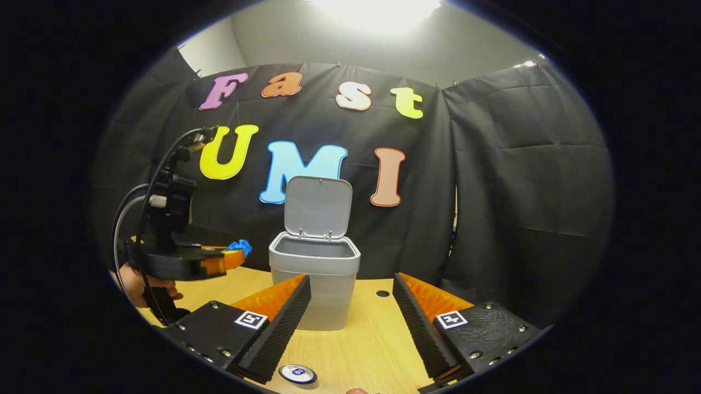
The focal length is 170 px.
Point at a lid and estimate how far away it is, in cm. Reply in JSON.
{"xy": [317, 196], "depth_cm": 48.8}
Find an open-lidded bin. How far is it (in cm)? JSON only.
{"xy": [312, 250], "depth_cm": 51.5}
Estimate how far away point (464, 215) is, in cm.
67.7
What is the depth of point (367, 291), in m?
0.609
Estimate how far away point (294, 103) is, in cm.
68.2
